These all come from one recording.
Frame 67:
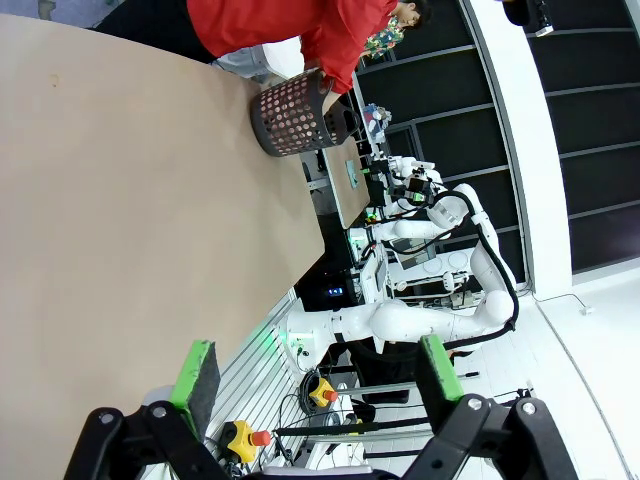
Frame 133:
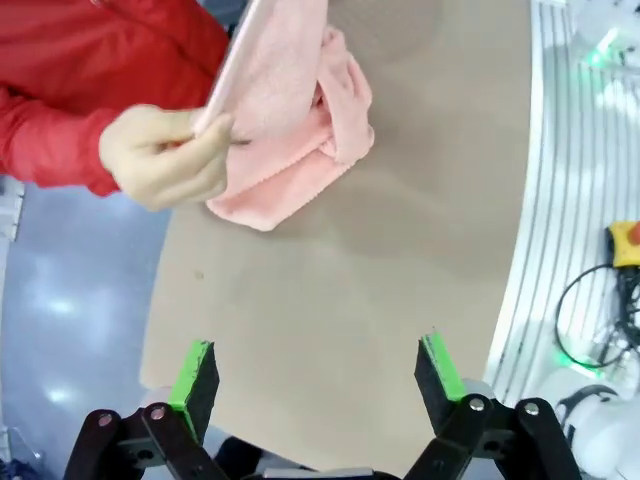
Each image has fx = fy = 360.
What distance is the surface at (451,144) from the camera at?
approx. 52.2 centimetres

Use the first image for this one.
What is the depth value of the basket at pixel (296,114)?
approx. 86.2 centimetres

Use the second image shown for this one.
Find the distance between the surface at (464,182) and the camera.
approx. 51.1 centimetres

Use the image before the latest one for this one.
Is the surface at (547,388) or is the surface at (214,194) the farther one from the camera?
the surface at (547,388)

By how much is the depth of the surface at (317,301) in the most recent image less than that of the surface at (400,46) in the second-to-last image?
371.4 centimetres

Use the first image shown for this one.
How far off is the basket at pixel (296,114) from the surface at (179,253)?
approx. 48.5 centimetres

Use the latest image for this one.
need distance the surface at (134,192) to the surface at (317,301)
approx. 35.4 centimetres

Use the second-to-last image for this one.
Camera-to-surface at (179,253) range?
approx. 56.0 centimetres

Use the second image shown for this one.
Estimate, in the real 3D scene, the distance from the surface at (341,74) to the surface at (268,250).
approx. 30.0 centimetres

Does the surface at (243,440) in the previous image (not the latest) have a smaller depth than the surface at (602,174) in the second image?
no

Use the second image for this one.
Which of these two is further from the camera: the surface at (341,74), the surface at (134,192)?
the surface at (341,74)

